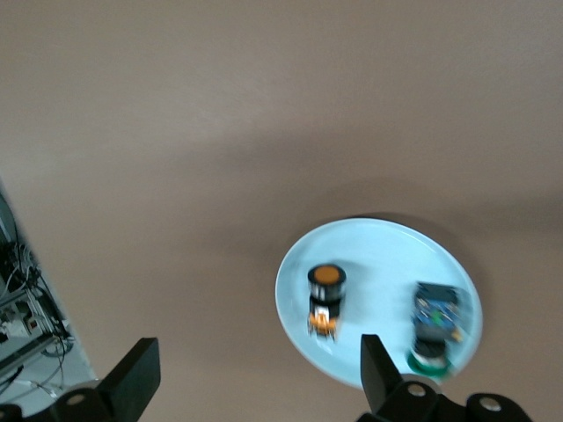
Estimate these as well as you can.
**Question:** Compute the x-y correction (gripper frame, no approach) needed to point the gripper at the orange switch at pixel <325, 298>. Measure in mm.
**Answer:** right: 47; down: 24

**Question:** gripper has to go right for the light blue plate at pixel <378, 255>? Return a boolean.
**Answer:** True

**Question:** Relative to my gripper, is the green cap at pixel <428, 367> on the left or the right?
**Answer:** right

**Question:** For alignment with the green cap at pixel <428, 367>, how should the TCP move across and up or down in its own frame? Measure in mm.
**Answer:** right: 137; down: 84

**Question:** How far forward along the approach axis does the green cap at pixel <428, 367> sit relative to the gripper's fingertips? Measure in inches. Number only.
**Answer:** 5.0

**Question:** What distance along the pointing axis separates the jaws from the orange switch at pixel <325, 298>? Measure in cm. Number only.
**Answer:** 13.5

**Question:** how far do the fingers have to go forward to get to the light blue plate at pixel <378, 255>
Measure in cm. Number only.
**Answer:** 14.7

